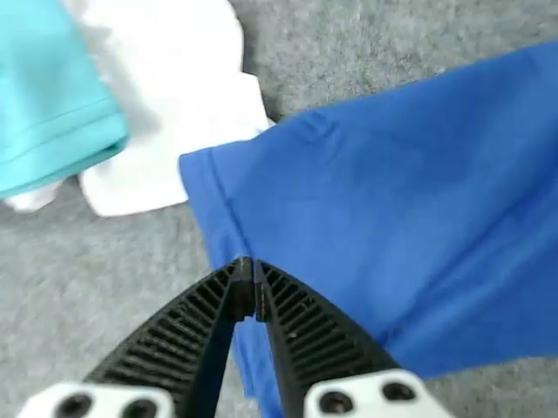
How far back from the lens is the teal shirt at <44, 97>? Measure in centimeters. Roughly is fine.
Depth: 16 cm.
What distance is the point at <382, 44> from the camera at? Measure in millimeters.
About 192 mm.
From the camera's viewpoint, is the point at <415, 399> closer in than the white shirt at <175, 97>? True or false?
true
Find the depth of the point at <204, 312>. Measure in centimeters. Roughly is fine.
Somewhere near 10 cm.
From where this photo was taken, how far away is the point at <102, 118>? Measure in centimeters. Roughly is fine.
16 cm, roughly.
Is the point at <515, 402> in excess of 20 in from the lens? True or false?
false
